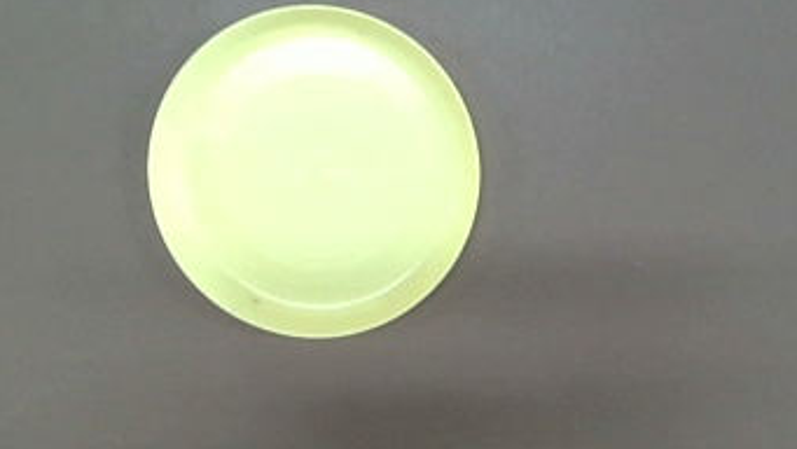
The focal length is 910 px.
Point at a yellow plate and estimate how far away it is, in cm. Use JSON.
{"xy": [309, 153], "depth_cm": 52.2}
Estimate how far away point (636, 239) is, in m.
0.531
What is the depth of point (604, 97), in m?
0.518
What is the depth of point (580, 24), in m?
0.511
